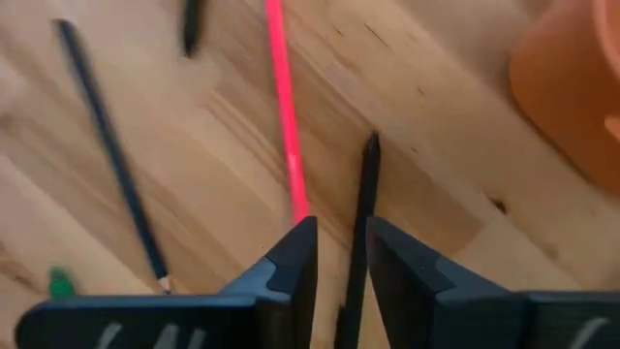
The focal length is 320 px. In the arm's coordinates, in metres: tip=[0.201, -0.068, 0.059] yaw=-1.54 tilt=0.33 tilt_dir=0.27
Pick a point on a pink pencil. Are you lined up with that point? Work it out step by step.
Pink pencil: pixel (300, 206)
Where the gripper would land: (345, 203)
Offset right in the image ≈ -0.025 m
Offset up in the image ≈ -0.002 m
Image right, in the arm's axes = (cos(yaw), sin(yaw)) = (cos(-1.54), sin(-1.54)) = (0.031, -1.000)
Image up, in the arm's axes = (-sin(yaw), cos(yaw)) = (1.000, 0.031)
Move = offset right · image right + offset up · image up = -0.025 · (0.031, -1.000) + (-0.002) · (1.000, 0.031) = (-0.003, 0.025) m
New position = tip + move = (0.201, -0.068) + (-0.003, 0.025) = (0.198, -0.043) m
Length of the move = √((-0.003)² + 0.025²) = 0.025 m
Lined up (within 0.02 m)? 0.025 ≥ 0.02, so no
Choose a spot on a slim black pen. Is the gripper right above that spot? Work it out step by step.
Slim black pen: pixel (76, 54)
Where the gripper would land: (345, 203)
Offset right in the image ≈ -0.161 m
Offset up in the image ≈ 0.088 m
Image right, in the arm's axes = (cos(yaw), sin(yaw)) = (cos(-1.54), sin(-1.54)) = (0.031, -1.000)
Image up, in the arm's axes = (-sin(yaw), cos(yaw)) = (1.000, 0.031)
Move = offset right · image right + offset up · image up = -0.161 · (0.031, -1.000) + 0.088 · (1.000, 0.031) = (0.083, 0.164) m
New position = tip + move = (0.201, -0.068) + (0.083, 0.164) = (0.284, 0.096) m
Length of the move = √(0.083² + 0.164²) = 0.184 m
Lined up (within 0.02 m)? 0.184 ≥ 0.02, so no
